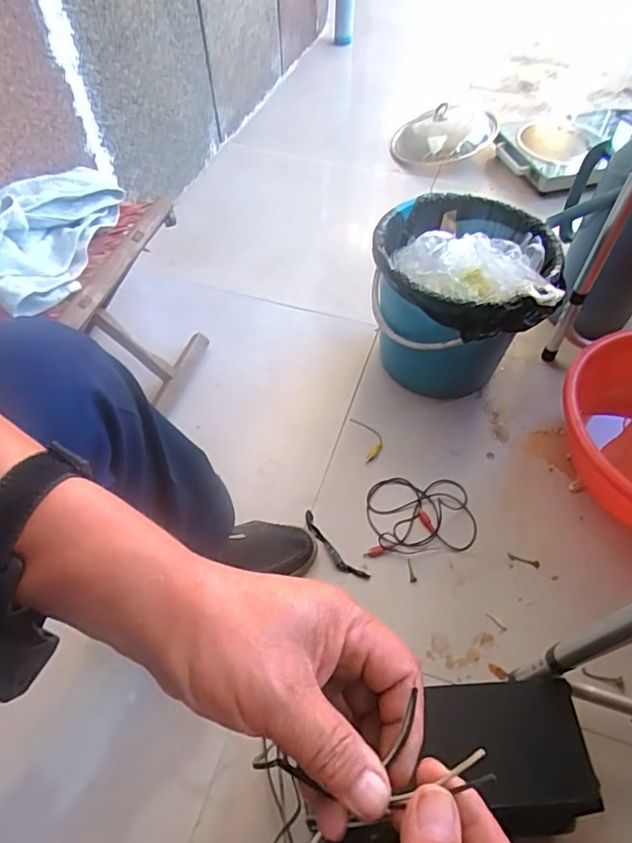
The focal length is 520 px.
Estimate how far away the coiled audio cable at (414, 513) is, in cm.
79.8
